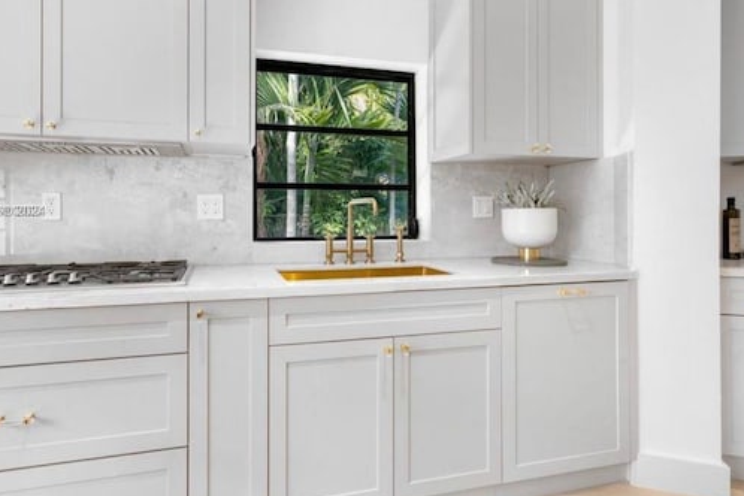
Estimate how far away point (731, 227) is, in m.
2.225
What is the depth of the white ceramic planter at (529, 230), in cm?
210.2
